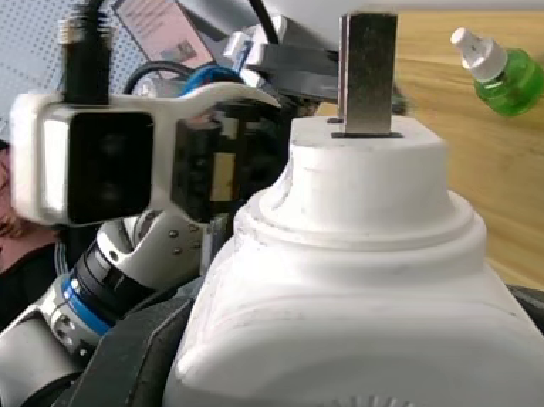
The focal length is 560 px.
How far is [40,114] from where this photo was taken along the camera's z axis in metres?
0.20

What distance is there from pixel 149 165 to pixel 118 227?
0.12 metres

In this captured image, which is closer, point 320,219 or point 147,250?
point 320,219

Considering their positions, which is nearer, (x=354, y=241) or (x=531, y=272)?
(x=354, y=241)

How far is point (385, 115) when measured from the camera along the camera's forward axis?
3.07 inches

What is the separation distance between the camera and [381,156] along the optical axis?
0.225 feet

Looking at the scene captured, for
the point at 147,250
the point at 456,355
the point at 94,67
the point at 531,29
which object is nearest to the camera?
the point at 456,355

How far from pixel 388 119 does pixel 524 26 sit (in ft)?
1.49

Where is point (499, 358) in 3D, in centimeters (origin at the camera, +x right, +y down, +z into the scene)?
(2.8, 1.9, 6.5)

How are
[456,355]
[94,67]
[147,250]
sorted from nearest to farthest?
[456,355] → [94,67] → [147,250]

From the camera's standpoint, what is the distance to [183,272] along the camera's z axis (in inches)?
13.33

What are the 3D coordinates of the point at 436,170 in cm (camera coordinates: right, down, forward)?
(2.1, -0.4, 7.2)

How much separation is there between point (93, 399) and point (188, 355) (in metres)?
0.01

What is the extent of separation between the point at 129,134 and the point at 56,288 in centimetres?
18.8

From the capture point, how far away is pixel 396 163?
69mm

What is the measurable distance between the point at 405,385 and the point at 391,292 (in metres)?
0.01

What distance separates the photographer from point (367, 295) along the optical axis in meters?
0.07

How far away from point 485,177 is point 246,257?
15.28 inches

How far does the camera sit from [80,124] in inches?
7.53

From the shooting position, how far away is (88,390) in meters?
0.07

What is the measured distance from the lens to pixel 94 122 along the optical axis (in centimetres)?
19.5

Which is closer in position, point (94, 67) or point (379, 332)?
point (379, 332)

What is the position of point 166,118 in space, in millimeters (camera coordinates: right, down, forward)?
(-40, -32, 220)
